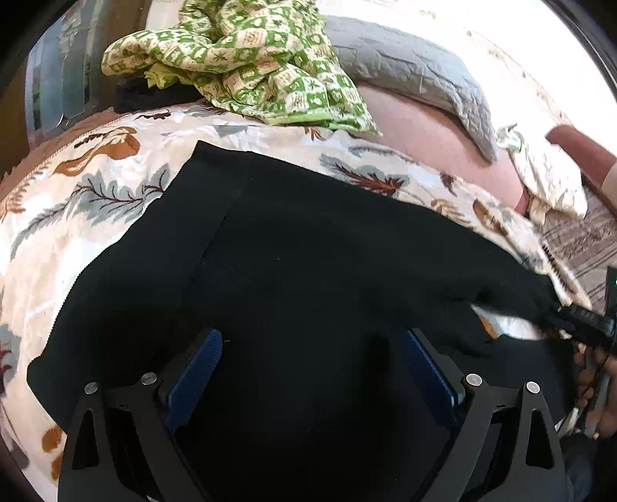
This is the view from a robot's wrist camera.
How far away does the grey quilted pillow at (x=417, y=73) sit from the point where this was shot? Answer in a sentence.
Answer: Its depth is about 37.8 centimetres.
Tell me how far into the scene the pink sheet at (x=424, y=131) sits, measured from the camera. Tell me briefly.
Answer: 47.4 centimetres or so.
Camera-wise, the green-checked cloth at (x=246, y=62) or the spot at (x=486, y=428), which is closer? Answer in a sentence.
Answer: That's the spot at (x=486, y=428).
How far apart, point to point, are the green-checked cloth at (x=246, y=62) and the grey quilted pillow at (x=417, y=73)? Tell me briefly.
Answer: Straight line: 36.7 centimetres.
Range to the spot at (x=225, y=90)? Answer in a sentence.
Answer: It's 39.7 centimetres away.
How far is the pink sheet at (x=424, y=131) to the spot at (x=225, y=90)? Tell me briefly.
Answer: Around 46.7 centimetres.
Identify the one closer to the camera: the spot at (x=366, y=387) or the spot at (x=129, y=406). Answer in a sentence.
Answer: It looks like the spot at (x=129, y=406) is nearer.
